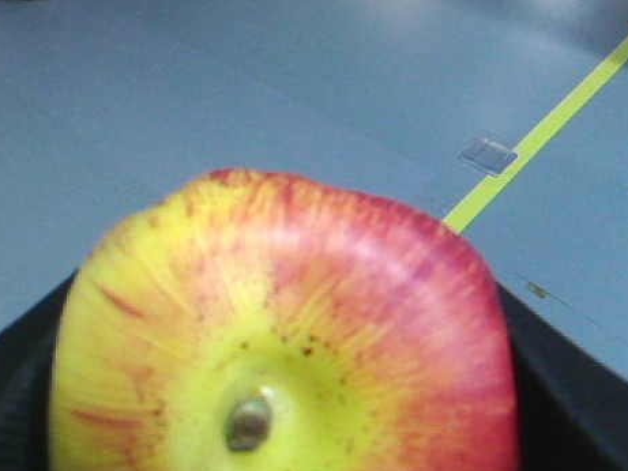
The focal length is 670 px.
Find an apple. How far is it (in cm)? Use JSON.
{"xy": [278, 335], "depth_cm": 8.5}
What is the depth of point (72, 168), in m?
1.87
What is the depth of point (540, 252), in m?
1.57
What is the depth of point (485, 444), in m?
0.08
